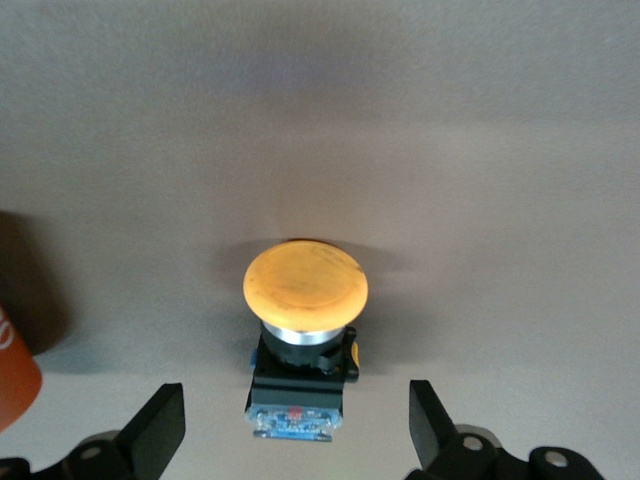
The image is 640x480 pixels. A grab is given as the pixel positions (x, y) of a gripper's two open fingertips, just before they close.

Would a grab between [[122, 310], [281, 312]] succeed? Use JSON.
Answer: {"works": false, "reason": "finger_hits_object"}

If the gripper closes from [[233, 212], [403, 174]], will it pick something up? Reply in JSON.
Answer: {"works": false, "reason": "misses"}

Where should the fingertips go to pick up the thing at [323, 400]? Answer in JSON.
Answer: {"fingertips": [[230, 329], [383, 338]]}

